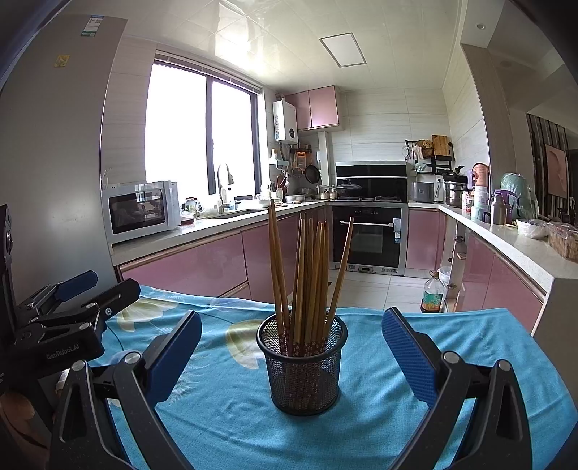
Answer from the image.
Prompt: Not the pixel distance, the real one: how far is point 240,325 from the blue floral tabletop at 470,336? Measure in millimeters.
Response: 413 mm.

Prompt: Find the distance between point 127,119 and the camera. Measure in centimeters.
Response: 95.0 cm.

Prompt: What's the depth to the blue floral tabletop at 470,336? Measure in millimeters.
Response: 260 mm.

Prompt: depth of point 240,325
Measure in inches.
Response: 15.1 in.

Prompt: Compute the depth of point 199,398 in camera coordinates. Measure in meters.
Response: 0.219 m.

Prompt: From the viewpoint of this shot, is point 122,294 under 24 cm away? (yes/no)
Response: Yes.

